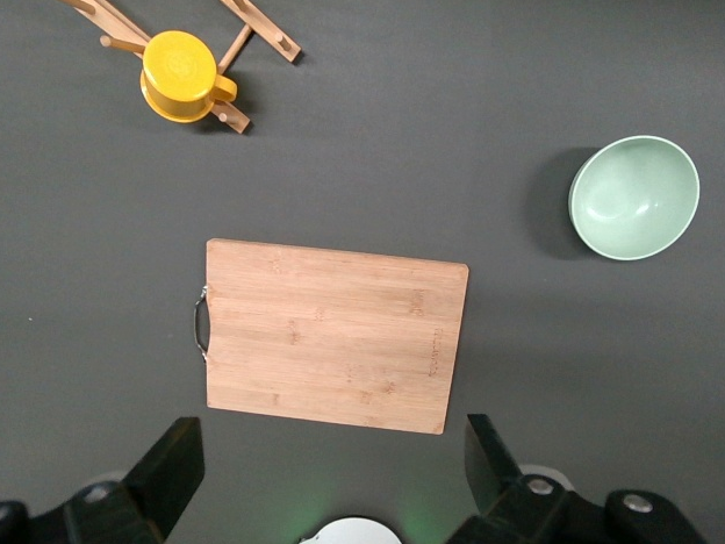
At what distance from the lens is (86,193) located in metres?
0.57

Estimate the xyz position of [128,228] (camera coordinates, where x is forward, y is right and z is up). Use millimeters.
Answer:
(580, -302, 56)

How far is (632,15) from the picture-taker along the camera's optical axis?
1.609 feet

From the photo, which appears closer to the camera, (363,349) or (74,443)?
(363,349)

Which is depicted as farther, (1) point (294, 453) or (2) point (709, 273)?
(1) point (294, 453)

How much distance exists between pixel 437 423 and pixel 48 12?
0.70 metres

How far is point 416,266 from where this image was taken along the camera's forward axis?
21.93 inches

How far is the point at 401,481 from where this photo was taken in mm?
642

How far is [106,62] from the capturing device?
21.01 inches

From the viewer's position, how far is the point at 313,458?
642mm

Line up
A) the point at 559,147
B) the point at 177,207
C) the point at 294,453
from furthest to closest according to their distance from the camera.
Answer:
the point at 294,453 → the point at 177,207 → the point at 559,147

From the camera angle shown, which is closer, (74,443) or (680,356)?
(680,356)

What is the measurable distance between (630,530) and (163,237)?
1.933ft

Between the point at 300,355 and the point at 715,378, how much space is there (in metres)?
0.54

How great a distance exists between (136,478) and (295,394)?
509 mm

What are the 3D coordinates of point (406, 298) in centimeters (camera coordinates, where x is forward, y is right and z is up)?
(56.7, 5.5, -3.3)

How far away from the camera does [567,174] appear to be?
533 mm

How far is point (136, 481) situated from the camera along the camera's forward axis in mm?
114

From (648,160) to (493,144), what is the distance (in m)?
0.17

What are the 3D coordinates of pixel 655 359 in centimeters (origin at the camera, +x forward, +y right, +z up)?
(57.9, 38.2, -11.4)

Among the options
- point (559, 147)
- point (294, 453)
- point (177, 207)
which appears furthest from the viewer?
point (294, 453)

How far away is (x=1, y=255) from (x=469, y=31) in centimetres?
65.9

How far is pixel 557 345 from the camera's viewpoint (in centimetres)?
58.3
